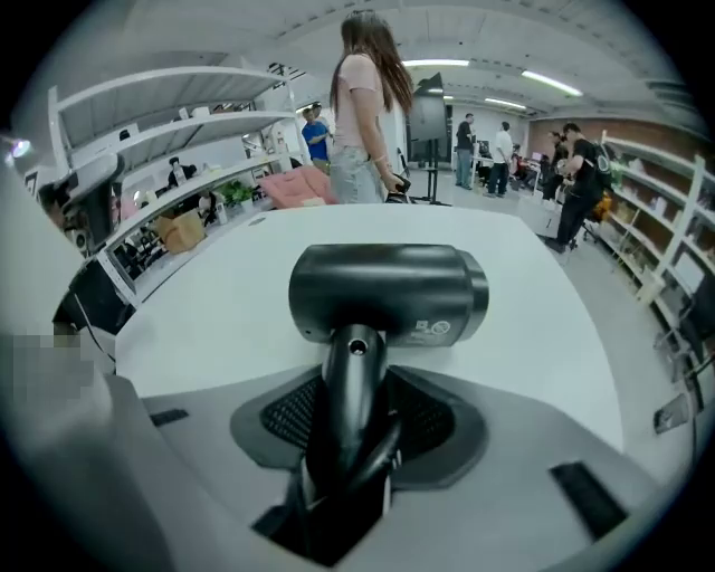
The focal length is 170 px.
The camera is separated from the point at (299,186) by 135.4 centimeters.
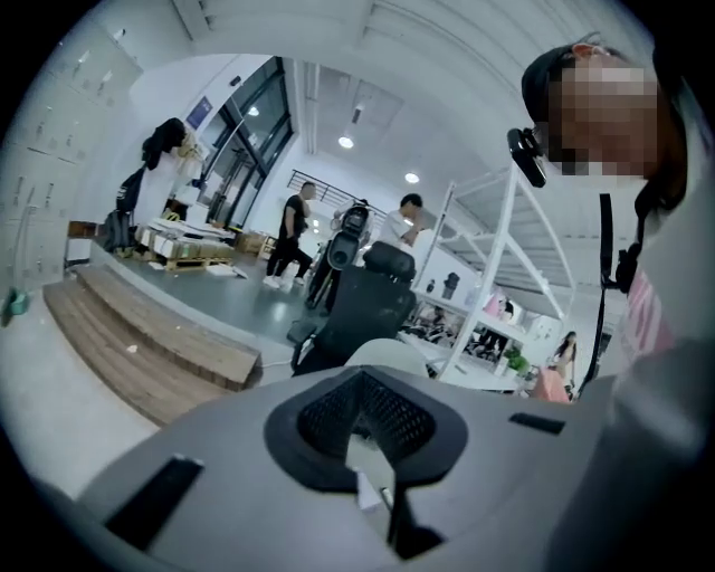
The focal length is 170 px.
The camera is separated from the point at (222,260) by 202.6 centimeters.
